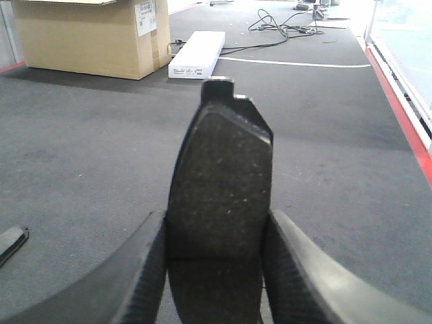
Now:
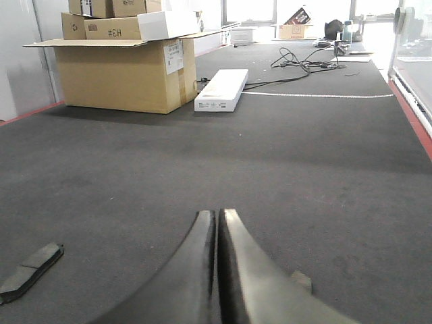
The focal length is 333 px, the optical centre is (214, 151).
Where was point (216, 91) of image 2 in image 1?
[191, 56]
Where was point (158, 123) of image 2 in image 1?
[130, 90]
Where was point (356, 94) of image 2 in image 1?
[333, 63]
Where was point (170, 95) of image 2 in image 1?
[142, 59]
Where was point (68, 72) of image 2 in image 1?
[28, 30]
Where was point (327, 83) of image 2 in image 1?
[305, 50]
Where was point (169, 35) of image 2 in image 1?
out of view
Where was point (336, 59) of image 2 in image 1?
[314, 24]
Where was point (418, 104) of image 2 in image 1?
[393, 75]
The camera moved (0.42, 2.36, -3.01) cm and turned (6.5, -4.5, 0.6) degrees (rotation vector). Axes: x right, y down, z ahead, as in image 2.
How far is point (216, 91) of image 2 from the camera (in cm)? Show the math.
In image 1: (191, 56)
Lens distortion: small
Without the rotation = (191, 56) rotated by (-6.5, 4.5, -0.6) degrees = (217, 96)
Parallax in y = 96 - 91 = 5 px, too small to triangulate
Depth: about 123.6 cm
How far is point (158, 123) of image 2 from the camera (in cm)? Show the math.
In image 1: (130, 90)
Lens distortion: small
Without the rotation = (130, 90) rotated by (-6.5, 4.5, -0.6) degrees = (158, 130)
Parallax in y = 130 - 123 = 7 px, too small to triangulate
Depth: about 107.1 cm
